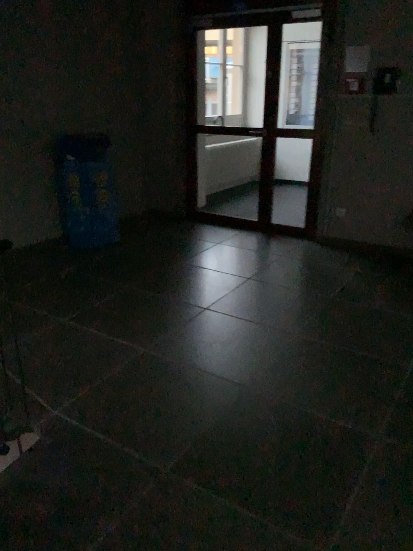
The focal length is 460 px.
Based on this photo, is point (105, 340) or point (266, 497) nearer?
point (266, 497)

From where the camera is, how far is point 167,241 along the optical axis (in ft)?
15.6

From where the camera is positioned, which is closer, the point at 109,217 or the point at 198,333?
the point at 198,333

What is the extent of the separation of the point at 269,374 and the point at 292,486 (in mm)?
767

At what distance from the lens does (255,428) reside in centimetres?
212

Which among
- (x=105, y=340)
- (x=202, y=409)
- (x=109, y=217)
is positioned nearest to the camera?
(x=202, y=409)

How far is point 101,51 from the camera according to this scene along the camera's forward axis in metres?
4.71

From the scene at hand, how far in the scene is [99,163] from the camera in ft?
13.9

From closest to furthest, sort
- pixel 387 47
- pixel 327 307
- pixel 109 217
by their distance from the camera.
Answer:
1. pixel 327 307
2. pixel 387 47
3. pixel 109 217

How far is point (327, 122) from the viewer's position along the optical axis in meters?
4.43

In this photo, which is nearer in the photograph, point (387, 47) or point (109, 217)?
point (387, 47)

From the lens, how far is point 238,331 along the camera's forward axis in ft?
9.73

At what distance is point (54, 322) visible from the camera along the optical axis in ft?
10.0

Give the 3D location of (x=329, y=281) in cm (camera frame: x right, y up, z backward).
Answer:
(100, -10, -374)

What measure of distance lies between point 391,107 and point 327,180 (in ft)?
2.90

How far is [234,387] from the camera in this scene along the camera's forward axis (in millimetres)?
2416

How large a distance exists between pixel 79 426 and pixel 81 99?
11.5 ft

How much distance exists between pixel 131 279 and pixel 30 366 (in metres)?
1.30

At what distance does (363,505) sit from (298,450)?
13.6 inches

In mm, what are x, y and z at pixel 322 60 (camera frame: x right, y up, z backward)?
(1091, 1949, -4285)

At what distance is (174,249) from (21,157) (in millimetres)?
1620

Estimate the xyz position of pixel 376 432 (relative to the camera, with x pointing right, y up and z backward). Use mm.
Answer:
(774, -739, -2084)

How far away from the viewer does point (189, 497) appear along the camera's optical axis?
175cm
